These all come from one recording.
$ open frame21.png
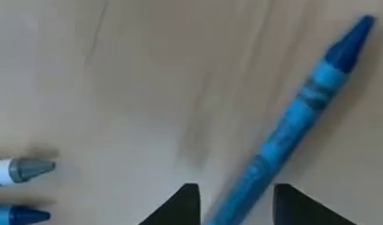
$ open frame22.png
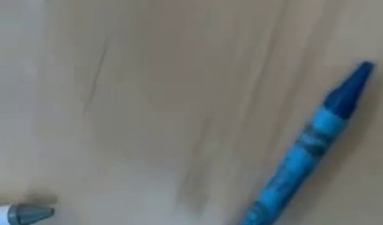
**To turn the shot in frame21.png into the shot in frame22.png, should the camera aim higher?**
yes

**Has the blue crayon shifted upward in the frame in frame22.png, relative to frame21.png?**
no

